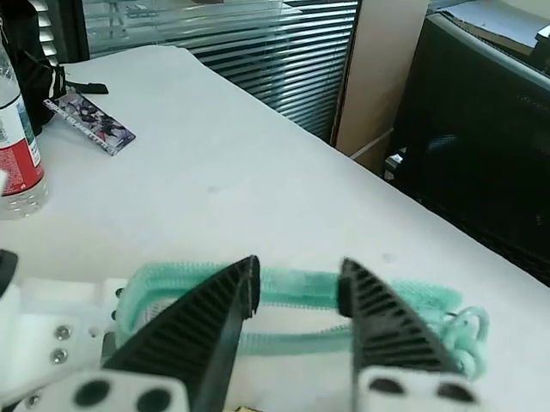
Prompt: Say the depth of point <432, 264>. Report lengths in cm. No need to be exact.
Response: The depth is 44 centimetres.

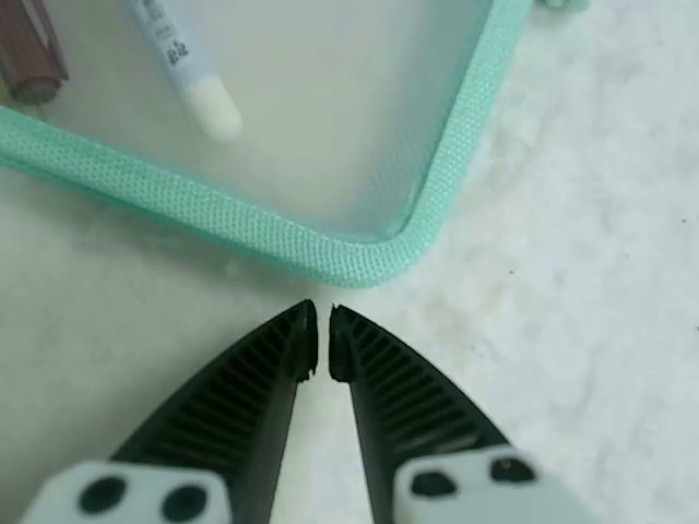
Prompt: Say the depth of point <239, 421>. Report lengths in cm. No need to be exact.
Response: The depth is 9 centimetres.

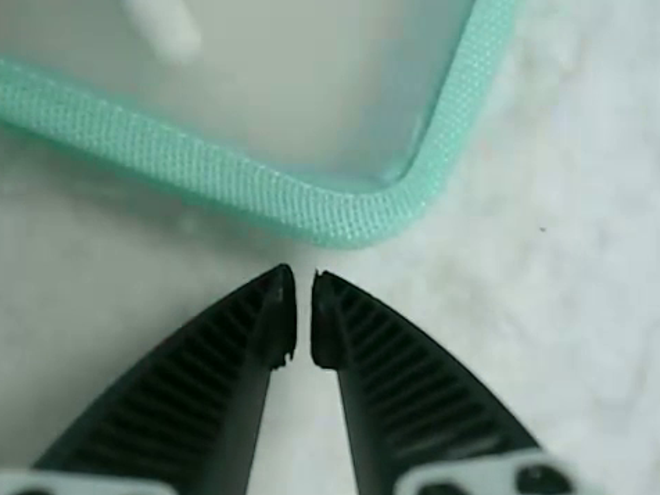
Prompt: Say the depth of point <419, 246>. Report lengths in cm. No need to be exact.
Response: The depth is 17 centimetres.

